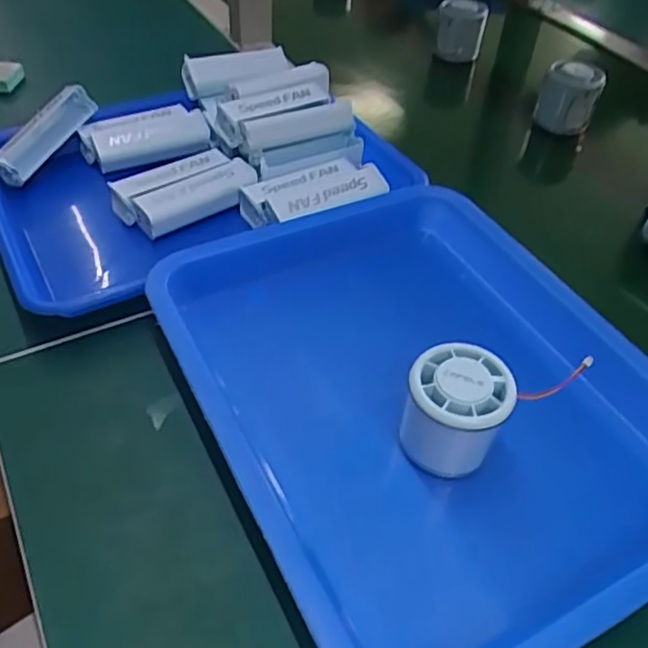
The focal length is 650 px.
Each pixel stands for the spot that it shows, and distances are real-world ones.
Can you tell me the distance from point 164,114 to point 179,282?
0.231 metres

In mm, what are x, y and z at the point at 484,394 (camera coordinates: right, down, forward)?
(86, 38, 347)

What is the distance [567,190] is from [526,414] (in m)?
0.658

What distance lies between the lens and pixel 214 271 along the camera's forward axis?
465 mm

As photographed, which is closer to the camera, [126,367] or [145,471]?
[145,471]

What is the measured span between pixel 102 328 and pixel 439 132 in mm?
680

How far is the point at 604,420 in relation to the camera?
402 mm

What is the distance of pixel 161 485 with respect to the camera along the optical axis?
14.73 inches

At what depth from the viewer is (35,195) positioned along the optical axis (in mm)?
565

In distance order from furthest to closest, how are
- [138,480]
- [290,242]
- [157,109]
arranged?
[157,109] > [290,242] > [138,480]

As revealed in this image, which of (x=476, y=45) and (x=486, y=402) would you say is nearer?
(x=486, y=402)

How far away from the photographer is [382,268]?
1.710 feet

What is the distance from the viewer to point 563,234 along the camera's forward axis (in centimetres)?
103.0

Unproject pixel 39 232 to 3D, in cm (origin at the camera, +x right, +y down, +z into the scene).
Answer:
(-23.7, -7.7, 54.1)

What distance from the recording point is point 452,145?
1019 mm

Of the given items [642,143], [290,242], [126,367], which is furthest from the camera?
[642,143]

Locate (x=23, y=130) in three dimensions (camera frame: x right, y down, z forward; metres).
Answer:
(-0.268, -0.173, 0.579)

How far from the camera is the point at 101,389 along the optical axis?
0.423 meters

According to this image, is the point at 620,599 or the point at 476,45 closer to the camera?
the point at 620,599

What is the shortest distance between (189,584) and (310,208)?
296 mm

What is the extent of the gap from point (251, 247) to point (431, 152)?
2.057 feet

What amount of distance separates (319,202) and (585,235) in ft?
2.128

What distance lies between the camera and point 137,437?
397 mm
